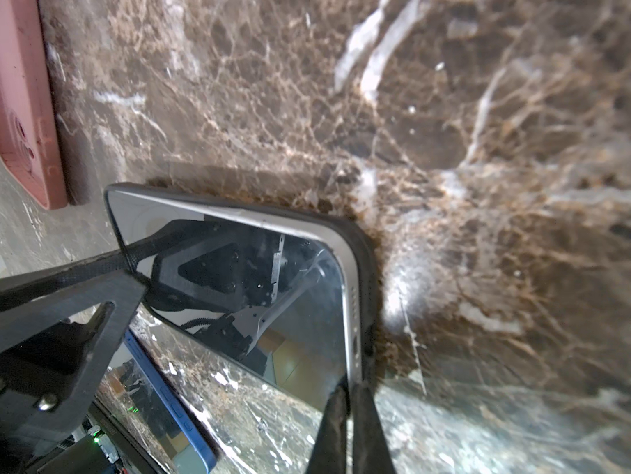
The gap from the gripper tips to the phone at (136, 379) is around 22.4 centimeters.
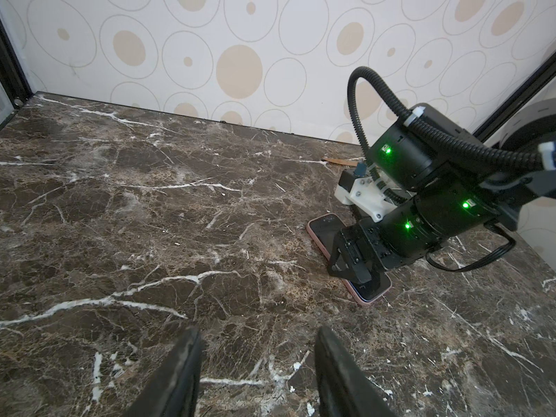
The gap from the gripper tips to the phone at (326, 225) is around 35.3 centimeters.
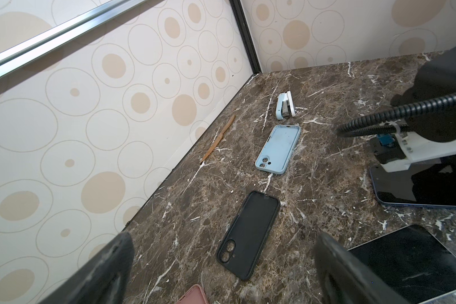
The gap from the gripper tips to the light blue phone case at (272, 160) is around 39.3 centimeters.
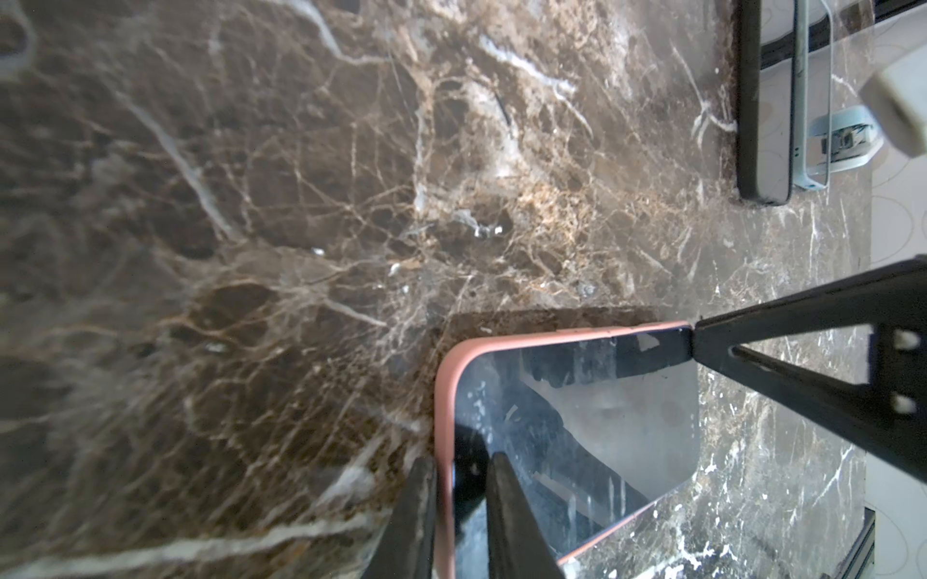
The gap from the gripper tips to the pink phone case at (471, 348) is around 3.5 centimeters.
